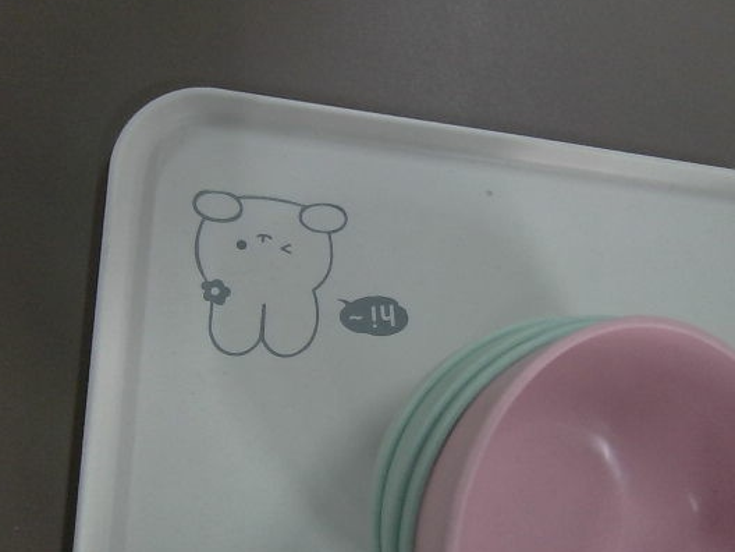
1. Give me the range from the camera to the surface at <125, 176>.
241mm
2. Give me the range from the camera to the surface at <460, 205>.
276mm
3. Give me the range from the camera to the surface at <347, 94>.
269mm
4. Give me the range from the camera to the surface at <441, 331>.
270mm
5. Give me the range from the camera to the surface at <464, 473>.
154mm
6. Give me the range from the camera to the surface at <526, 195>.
283mm
